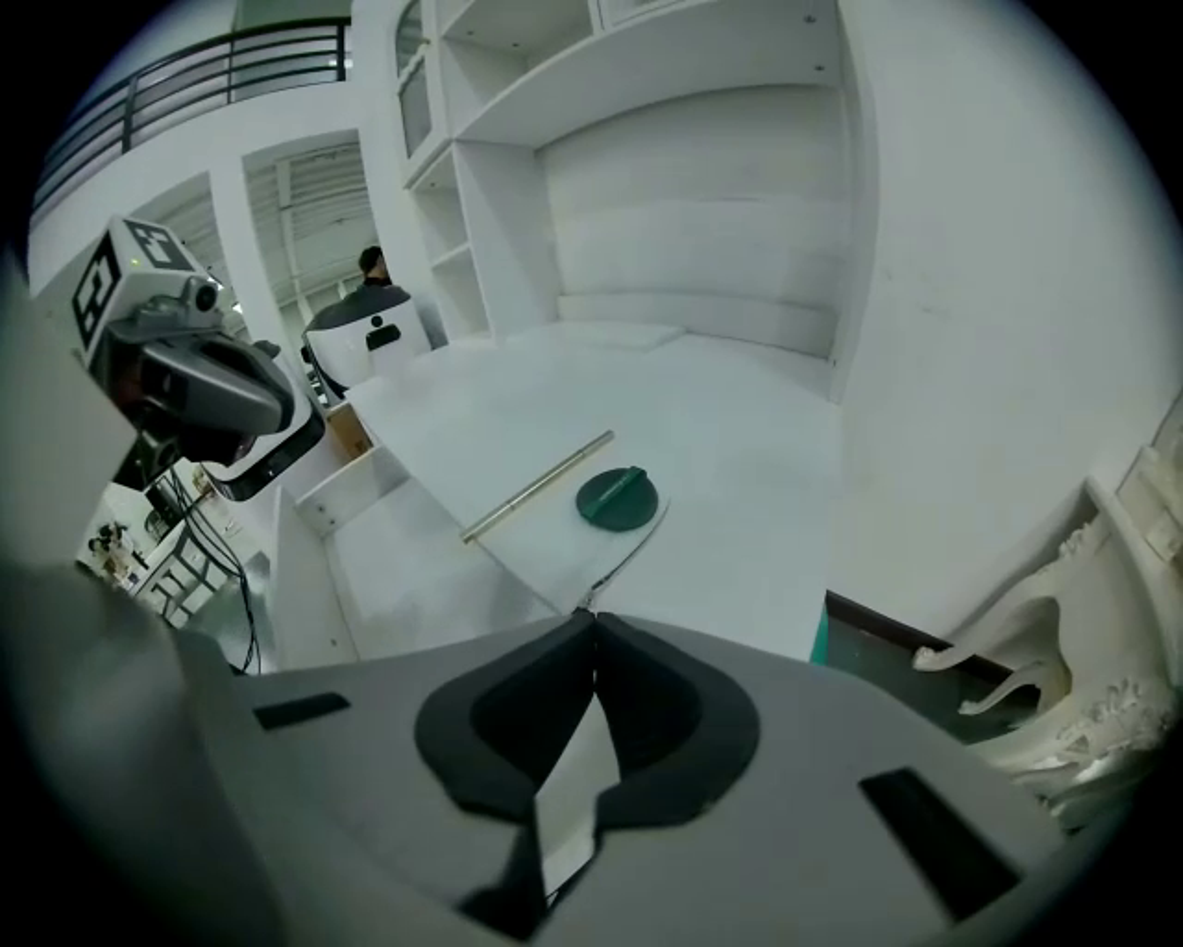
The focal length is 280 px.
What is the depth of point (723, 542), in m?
0.158
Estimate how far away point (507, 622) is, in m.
0.259
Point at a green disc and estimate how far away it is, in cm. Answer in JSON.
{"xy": [618, 502], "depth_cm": 17.9}
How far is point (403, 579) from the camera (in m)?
0.304
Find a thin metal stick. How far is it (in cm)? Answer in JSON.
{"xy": [561, 468], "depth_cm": 22.5}
